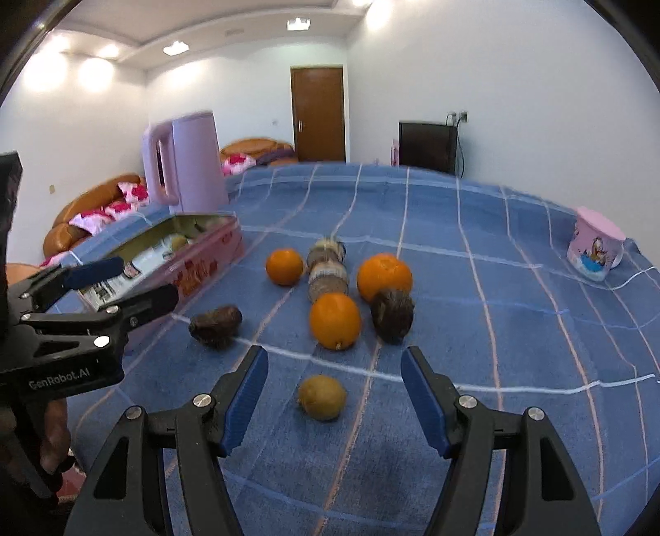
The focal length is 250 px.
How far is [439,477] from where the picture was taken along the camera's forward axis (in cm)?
9.3

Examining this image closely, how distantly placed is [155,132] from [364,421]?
504 mm

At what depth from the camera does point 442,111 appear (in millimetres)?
1434

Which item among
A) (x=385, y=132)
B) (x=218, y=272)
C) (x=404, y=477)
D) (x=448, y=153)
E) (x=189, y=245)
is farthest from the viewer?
(x=385, y=132)

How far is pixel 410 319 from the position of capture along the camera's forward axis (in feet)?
0.534

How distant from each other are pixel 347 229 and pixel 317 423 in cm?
26.5

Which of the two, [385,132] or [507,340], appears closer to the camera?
[507,340]

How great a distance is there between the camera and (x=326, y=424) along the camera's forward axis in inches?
4.96

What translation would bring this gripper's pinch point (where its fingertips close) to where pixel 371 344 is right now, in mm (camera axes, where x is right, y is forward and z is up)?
(26, 46, -7)

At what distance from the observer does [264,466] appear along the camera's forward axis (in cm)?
10.4

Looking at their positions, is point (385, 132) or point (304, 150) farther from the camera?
point (304, 150)

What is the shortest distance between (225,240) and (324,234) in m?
0.129

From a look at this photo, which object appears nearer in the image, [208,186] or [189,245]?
[189,245]

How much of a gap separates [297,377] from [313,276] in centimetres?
8.2

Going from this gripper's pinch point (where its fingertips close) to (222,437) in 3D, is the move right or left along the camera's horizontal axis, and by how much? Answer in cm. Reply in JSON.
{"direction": "left", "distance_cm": 3.3}

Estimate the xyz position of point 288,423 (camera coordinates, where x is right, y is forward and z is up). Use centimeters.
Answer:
(-2.5, 12.6, -7.9)

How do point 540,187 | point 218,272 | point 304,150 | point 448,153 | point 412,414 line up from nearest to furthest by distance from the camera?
point 412,414
point 218,272
point 540,187
point 448,153
point 304,150

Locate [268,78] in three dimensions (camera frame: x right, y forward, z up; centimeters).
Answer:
(-105.0, 304.1, 337.5)

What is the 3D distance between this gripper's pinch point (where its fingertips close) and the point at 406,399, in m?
0.055

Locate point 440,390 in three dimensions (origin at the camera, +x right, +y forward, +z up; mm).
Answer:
(37, 77, -37)

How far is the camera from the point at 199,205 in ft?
1.441

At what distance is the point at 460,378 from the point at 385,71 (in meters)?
3.129

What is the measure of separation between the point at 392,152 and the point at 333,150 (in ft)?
7.122

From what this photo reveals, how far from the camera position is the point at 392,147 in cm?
223.0

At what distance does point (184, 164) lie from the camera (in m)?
0.382

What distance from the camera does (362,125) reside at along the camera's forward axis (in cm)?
314.6

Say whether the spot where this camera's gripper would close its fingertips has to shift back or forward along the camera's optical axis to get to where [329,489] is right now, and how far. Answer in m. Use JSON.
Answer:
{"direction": "back", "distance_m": 0.035}
